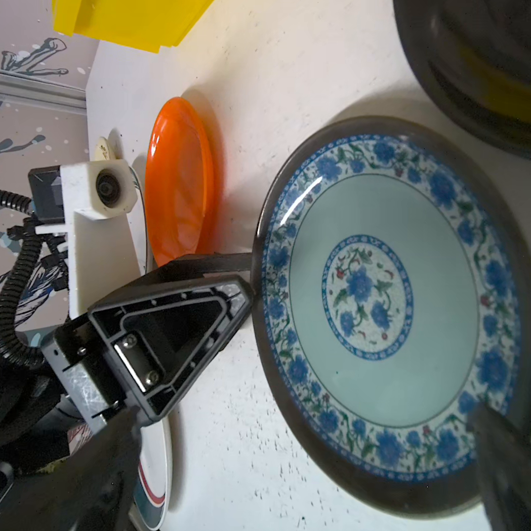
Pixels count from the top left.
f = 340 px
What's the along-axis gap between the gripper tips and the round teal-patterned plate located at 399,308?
approx. 5.5 centimetres
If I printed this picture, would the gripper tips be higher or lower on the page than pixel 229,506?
higher
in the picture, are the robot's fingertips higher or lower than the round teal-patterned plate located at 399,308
lower
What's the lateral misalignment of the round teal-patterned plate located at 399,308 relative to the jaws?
3.9 centimetres to the right
